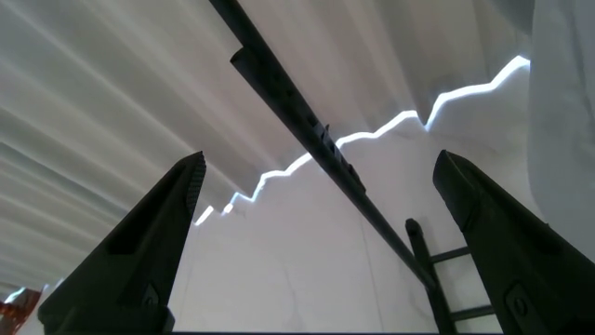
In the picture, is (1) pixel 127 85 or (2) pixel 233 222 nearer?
(1) pixel 127 85

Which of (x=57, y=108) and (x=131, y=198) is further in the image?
(x=131, y=198)

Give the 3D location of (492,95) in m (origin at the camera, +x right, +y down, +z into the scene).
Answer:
(0.649, -0.242, 0.985)

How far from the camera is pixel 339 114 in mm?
1135

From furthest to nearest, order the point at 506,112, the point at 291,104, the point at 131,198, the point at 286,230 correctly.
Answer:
the point at 131,198, the point at 286,230, the point at 506,112, the point at 291,104

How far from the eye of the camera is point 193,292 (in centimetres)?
121.5

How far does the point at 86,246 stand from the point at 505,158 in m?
1.883

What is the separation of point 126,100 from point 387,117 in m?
0.933

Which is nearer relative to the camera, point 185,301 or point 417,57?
point 417,57

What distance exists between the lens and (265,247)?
114.6cm

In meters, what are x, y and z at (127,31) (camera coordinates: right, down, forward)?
(-0.499, -0.411, 0.892)

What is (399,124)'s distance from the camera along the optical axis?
1131 millimetres

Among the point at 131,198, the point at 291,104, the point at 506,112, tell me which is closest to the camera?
the point at 291,104

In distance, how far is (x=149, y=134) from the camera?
3.714 ft

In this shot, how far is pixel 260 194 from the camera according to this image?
4.399ft

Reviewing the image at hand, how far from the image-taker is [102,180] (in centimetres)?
125.7

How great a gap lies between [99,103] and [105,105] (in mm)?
20

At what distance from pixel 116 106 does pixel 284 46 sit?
620mm

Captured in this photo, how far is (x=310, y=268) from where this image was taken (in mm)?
983

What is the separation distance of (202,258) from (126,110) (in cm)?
67.2

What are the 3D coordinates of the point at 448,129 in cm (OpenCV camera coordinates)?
(51.2, -13.0, 100.3)

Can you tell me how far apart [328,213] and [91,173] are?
0.976m

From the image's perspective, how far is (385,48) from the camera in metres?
0.944
